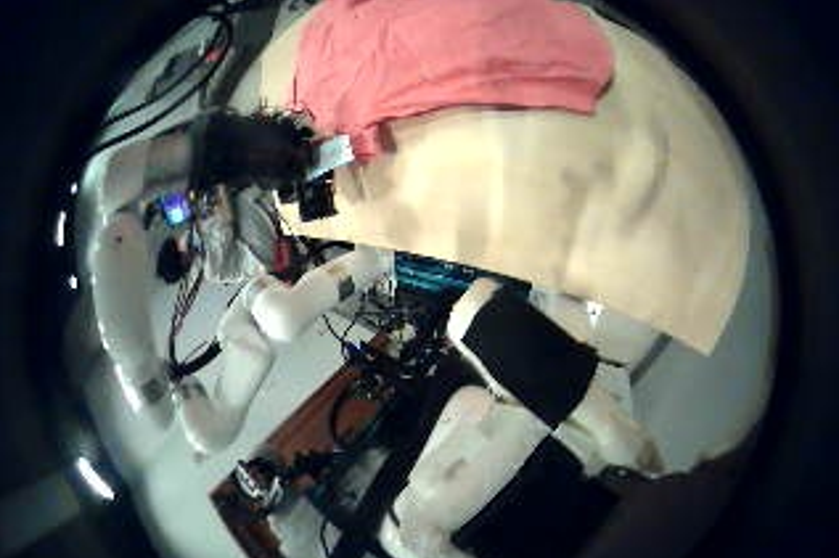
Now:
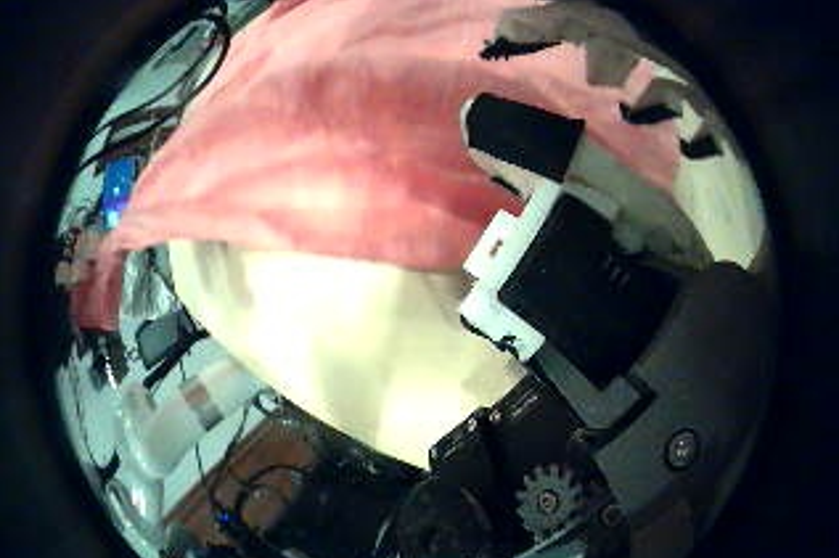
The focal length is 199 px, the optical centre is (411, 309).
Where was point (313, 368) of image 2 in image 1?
[449, 207]
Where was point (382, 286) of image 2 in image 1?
[493, 142]
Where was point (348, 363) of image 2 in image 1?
[474, 191]
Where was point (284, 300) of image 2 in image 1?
[432, 166]
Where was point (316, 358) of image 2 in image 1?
[452, 197]
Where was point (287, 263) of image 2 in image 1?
[436, 144]
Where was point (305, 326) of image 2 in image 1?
[447, 177]
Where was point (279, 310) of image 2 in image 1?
[427, 175]
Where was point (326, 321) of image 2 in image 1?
[462, 168]
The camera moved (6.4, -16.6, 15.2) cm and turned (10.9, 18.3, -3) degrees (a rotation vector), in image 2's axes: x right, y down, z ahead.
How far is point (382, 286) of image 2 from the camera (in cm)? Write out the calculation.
In image 1: (493, 142)
Lens distortion: too large to triangulate
Depth by eye ≈ 12.3 cm
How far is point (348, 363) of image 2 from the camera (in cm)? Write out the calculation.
In image 1: (474, 191)
Lens distortion: too large to triangulate
Depth by eye ≈ 16.1 cm
